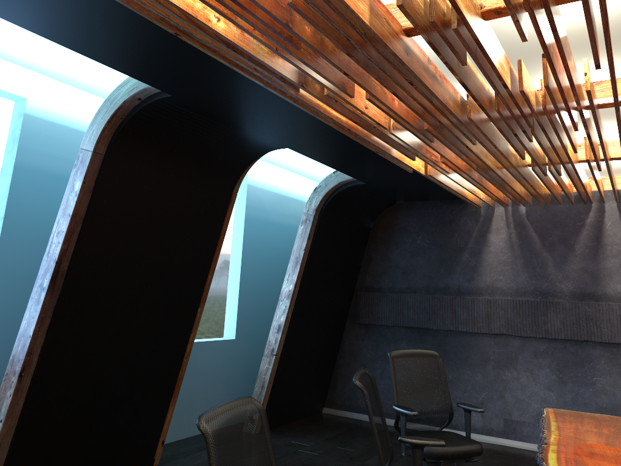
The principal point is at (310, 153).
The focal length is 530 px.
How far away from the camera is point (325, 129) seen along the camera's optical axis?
4521 mm

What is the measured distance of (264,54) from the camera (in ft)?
9.73

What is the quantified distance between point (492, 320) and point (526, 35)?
528cm

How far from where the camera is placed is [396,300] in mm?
7611

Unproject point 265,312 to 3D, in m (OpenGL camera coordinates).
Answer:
(-0.64, -2.30, -7.65)

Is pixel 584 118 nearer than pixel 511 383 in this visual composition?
Yes

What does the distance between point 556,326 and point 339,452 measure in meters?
2.99

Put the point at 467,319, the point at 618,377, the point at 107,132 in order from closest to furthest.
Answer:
the point at 107,132 < the point at 618,377 < the point at 467,319

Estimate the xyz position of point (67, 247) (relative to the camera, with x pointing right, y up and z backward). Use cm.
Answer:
(-183, -71, -401)

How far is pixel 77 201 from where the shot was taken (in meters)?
4.01

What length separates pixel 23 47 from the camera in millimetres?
4465

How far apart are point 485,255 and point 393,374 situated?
9.95ft

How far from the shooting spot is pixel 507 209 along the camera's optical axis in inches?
281

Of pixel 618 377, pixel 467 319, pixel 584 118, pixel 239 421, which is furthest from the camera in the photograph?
pixel 467 319

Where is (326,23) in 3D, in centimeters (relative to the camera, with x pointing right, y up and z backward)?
(8, 63, -260)

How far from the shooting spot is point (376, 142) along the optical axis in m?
4.54

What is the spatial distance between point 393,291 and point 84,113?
4.82m

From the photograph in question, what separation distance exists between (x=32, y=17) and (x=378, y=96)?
203 centimetres

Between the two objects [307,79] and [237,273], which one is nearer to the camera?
[307,79]

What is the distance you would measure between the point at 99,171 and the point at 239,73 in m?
1.52

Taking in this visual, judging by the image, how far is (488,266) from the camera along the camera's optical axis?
710 centimetres

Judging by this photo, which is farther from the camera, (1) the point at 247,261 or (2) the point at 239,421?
(1) the point at 247,261

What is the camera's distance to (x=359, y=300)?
792cm
